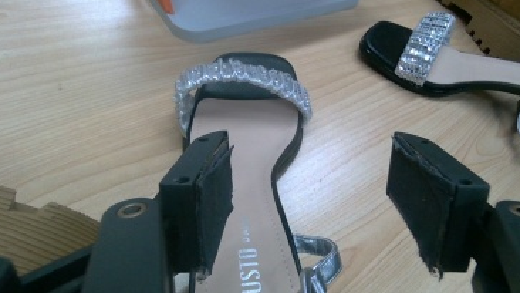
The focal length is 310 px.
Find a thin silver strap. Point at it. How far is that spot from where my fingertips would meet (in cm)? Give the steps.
Where the fingertips would meet: pixel (318, 164), depth ≈ 11.2 cm
Thin silver strap: pixel (429, 36), depth ≈ 29.8 cm
Ahead = object depth - fingertip depth = 29.8 - 11.2 = 18.6 cm
Right of the fingertips ≈ 12.5 cm
Down from the fingertips ≈ -12.2 cm
Distance = √(ahead² + right² + down²) = √(18.6² + 12.5² + (-12.2)²) = 25.5 cm
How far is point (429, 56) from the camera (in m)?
0.293
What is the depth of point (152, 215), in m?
0.070
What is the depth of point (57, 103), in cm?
21.5
